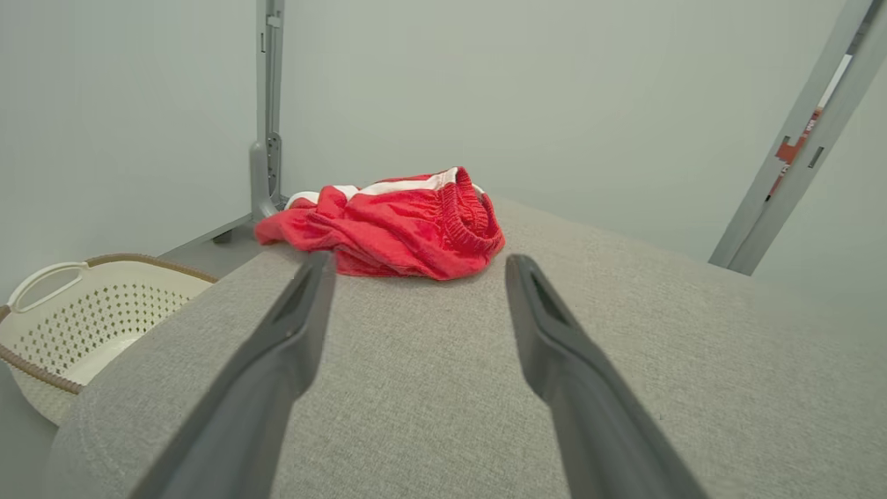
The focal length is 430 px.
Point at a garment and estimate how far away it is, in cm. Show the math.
Pixel: (394, 224)
Opposite edges: (293, 247), (495, 217)
Span in the image = √((495 − 293)² + (247 − 217)²) = 204 px
Actual span ≈ 18.7 cm
Distance from the camera = focal length × actual span / span in the image = 430 × 18.7 / 204 = 39.4 cm
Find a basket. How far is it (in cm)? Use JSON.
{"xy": [94, 328], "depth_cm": 66.0}
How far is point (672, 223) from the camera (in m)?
0.78
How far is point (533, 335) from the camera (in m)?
0.08
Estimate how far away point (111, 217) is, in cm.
66.5
